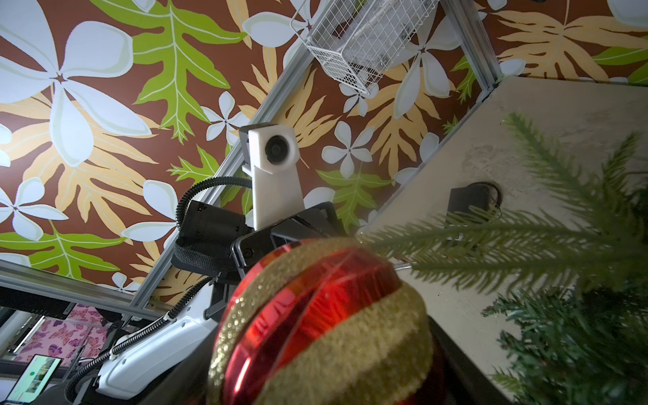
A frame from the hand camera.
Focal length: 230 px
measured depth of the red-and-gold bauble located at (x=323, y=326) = 2 inches
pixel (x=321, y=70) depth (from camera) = 19 inches
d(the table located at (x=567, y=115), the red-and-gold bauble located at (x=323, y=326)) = 24 inches
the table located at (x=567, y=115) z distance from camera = 17 inches
